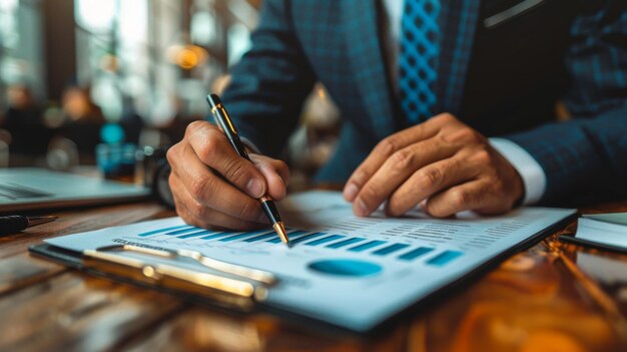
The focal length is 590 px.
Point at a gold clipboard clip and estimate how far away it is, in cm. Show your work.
Location: (183, 277)
Opposite edges: (83, 253), (275, 283)
Apparent span = sqrt((275 - 83)^2 + (283 - 253)^2) = 194 px
Real span: about 11.0 cm
Depth = focal length * real span / apparent span = 590 * 11.0 / 194 = 33.5 cm
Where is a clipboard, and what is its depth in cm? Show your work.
Location: (294, 266)
Opposite edges: (30, 250), (571, 218)
Apparent span = sqrt((571 - 30)^2 + (250 - 218)^2) = 542 px
Real span: about 32.6 cm
Depth = focal length * real span / apparent span = 590 * 32.6 / 542 = 35.5 cm
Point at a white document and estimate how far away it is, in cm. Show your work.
Location: (343, 252)
Opposite edges: (46, 240), (567, 216)
Apparent span = sqrt((567 - 46)^2 + (240 - 216)^2) = 522 px
Real span: about 35.3 cm
Depth = focal length * real span / apparent span = 590 * 35.3 / 522 = 39.9 cm
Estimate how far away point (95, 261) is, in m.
0.376
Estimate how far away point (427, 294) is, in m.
0.314
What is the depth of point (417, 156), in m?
0.536
